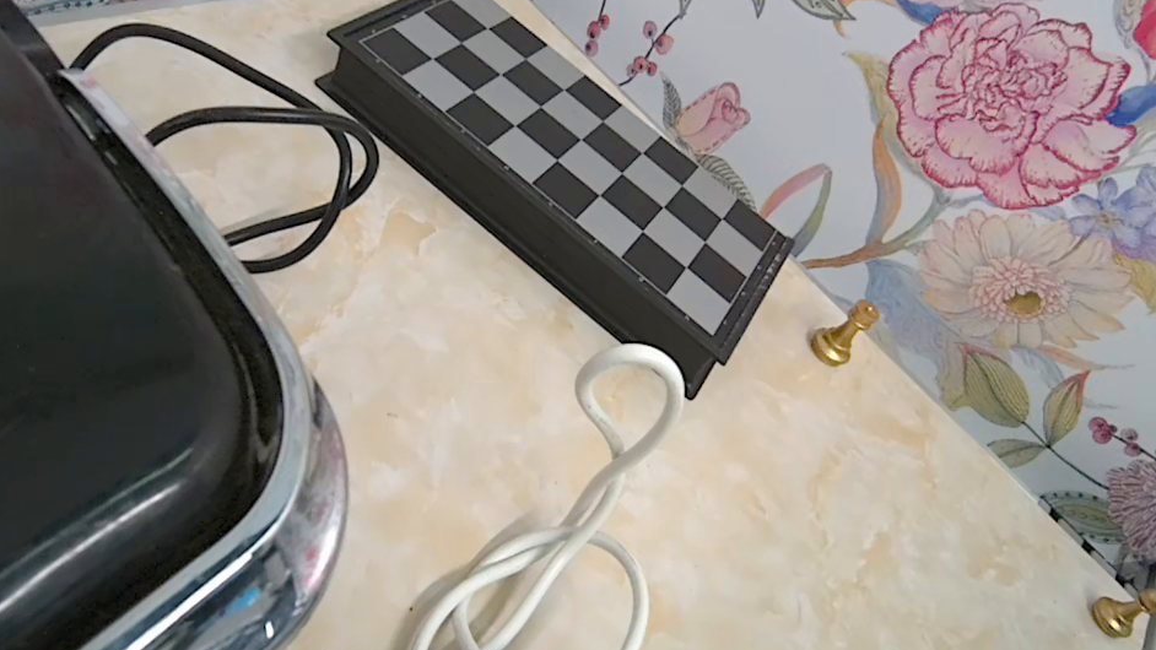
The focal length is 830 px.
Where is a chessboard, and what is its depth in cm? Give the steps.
Position in the image: (594, 196)
Edges: (374, 14), (747, 324)
Size in pixels = √((747 - 374)² + (324 - 14)²) = 485 px
True size ≈ 31.2 cm
Depth = focal length · true size / size in pixels = 830 · 31.2 / 485 = 53.4 cm
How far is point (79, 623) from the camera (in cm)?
10.5
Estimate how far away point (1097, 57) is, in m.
0.550
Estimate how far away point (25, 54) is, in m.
0.144
